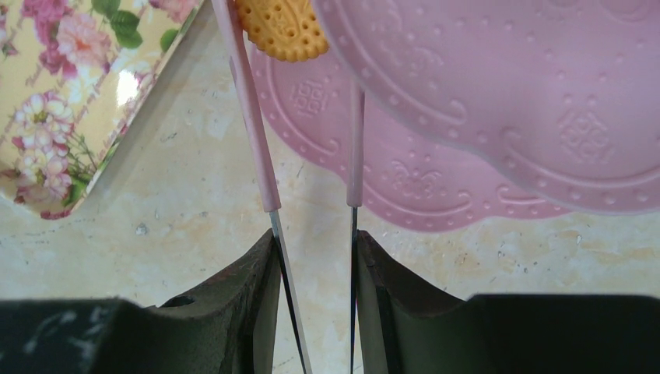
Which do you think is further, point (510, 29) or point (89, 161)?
point (89, 161)

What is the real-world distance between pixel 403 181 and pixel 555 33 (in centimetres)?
11.5

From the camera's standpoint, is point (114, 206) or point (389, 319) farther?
point (114, 206)

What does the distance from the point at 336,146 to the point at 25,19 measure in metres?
0.20

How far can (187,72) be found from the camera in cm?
21.0

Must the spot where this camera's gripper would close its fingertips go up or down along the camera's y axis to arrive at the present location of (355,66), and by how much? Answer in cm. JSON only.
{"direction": "up", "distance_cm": 5.4}

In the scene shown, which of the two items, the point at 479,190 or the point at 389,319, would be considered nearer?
the point at 389,319

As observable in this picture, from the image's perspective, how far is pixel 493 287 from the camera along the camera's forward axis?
8.90 inches

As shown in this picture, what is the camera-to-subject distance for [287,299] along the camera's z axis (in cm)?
22.5

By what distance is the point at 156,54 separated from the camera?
20.6 cm

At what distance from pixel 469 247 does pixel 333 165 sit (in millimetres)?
107

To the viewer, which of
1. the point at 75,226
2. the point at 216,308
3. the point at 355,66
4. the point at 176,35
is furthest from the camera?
the point at 75,226

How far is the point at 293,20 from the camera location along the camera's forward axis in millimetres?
130

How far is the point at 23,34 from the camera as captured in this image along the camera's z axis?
0.669 feet

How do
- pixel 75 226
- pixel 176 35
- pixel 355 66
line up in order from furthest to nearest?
pixel 75 226 > pixel 176 35 > pixel 355 66

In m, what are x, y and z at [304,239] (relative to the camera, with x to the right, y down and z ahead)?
(-0.017, 0.033, 0.223)

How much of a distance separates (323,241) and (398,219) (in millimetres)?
55

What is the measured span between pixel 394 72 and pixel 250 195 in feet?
0.49

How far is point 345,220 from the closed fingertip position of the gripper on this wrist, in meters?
0.07

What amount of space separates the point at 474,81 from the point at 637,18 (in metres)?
0.05

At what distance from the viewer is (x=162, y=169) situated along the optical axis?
0.22 m

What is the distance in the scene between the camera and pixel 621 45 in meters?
0.10

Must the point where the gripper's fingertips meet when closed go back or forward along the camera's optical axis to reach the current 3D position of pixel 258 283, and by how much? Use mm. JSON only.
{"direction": "back", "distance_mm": 60}

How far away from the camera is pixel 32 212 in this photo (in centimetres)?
20.5

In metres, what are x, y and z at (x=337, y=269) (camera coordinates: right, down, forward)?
(0.005, 0.054, 0.226)

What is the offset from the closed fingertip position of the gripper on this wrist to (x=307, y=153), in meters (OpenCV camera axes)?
(-0.009, -0.041, 0.046)

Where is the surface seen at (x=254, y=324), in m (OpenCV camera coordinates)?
(-0.018, 0.033, 0.082)
